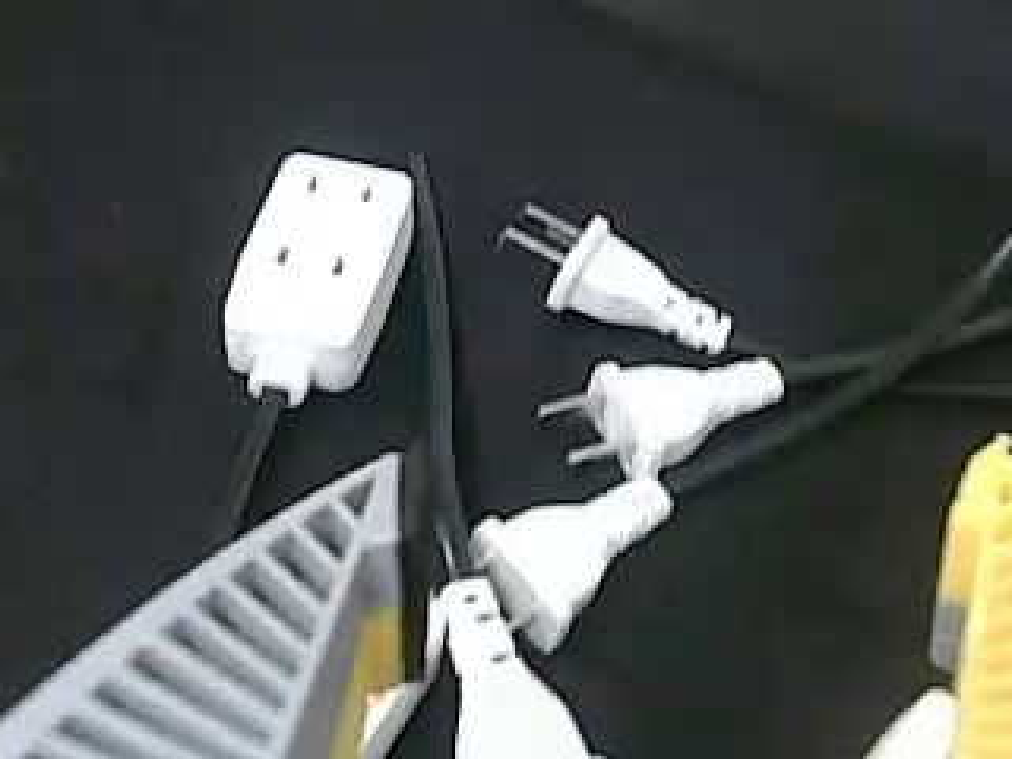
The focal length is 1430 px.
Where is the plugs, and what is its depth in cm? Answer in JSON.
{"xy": [656, 412], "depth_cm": 28.3}
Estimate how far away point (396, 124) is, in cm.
35.2
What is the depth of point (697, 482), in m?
0.288
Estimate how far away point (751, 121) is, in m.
0.369
